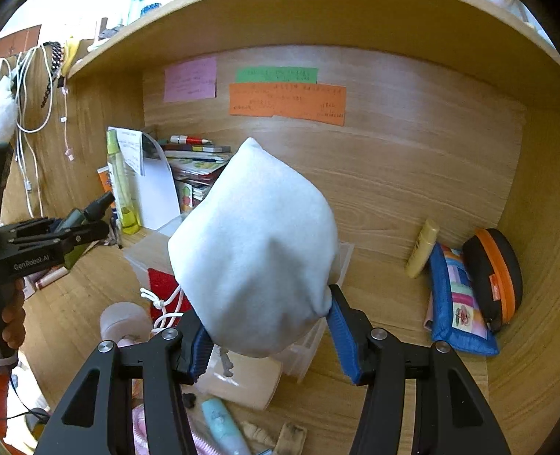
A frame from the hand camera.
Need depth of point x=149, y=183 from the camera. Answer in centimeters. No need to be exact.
36
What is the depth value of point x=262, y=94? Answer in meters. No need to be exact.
0.34
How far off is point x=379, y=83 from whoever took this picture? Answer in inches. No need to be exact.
10
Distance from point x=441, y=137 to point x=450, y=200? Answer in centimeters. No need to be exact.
10
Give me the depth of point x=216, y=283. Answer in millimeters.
82
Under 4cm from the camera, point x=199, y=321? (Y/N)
N
